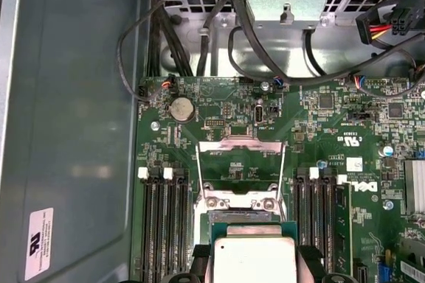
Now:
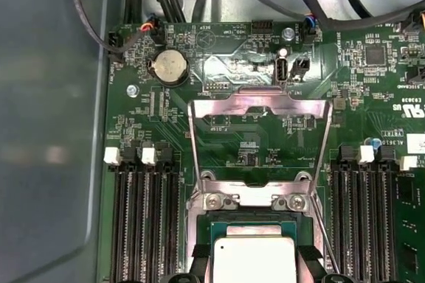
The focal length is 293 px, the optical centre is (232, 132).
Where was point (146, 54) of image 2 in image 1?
[164, 99]
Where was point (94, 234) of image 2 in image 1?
[129, 226]
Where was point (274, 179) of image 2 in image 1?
[253, 189]
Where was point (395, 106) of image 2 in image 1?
[338, 138]
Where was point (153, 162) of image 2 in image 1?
[171, 177]
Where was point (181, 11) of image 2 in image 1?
[189, 64]
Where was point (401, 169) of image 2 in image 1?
[337, 183]
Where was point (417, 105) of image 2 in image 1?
[354, 137]
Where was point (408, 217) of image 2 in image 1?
[341, 215]
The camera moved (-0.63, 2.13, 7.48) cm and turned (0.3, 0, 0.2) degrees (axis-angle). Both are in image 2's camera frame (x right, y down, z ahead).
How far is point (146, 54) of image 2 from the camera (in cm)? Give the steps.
Same point in image 1: (164, 99)
Lens distortion: small
With the camera's turn undone = (164, 99) rotated by (-0.3, 0, -0.2) degrees = (164, 101)
Disparity in y = 101 − 54 = 47 px
Pixels from centre = 101 − 132 = -31 px
Depth = (focal length × move down − pixels from centre × move ahead) / disparity = (293 × 2.13 − (-31) × 7.48) / 47 = (624.09 − (-231.88)) / 47 = 855.97 / 47 = 18.2 cm
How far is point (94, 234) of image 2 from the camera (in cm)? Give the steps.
Same point in image 1: (129, 226)
Lens distortion: small
With the camera's turn undone = (129, 226) rotated by (-0.3, 0, -0.2) degrees = (129, 228)
Disparity in x = 129 − 94 = 35 px
Pixels from centre = 129 − 232 = -103 px
Depth = (focal length × move right − pixels from centre × move ahead) / disparity = (293 × (-0.63) − (-103) × 7.48) / 35 = (-184.59 − (-770.44)) / 35 = 585.85 / 35 = 16.7 cm
